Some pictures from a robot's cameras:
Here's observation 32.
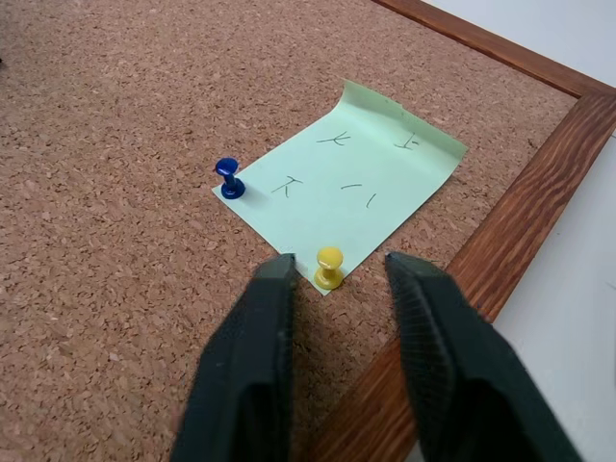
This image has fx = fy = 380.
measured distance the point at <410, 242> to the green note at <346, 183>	3.0 cm
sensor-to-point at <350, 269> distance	11.2 cm
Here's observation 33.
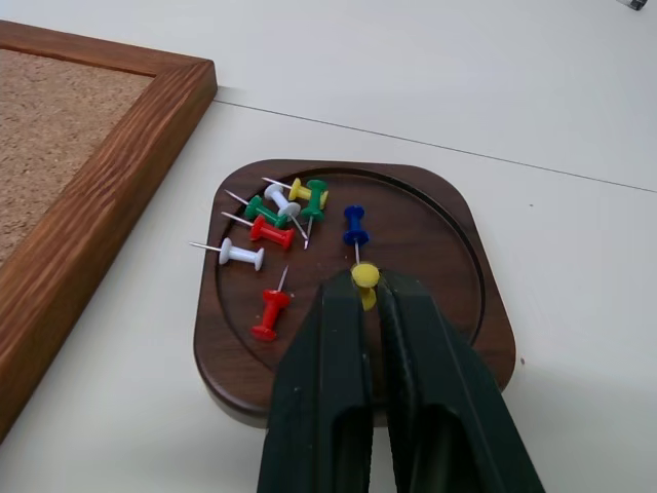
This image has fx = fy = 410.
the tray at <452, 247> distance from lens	14.9 cm
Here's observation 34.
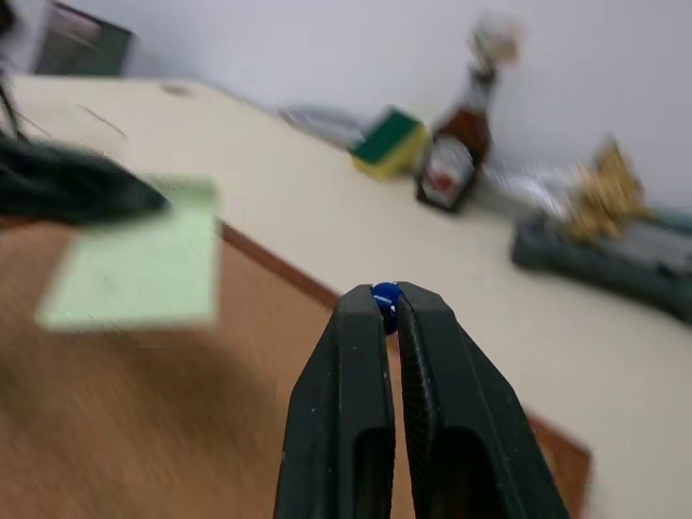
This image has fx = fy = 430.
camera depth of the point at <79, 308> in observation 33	12.2 cm
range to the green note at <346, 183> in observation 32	13.1 cm
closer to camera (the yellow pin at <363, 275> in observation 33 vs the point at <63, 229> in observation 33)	the yellow pin at <363, 275> in observation 33
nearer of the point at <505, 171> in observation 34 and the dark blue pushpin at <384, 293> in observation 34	the dark blue pushpin at <384, 293> in observation 34
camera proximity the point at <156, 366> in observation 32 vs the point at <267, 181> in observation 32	the point at <156, 366> in observation 32
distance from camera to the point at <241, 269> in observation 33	13.3 cm
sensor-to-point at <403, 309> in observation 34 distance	8.5 cm
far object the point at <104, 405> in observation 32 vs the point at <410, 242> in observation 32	the point at <410, 242> in observation 32
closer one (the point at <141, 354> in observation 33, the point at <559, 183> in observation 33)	the point at <141, 354> in observation 33
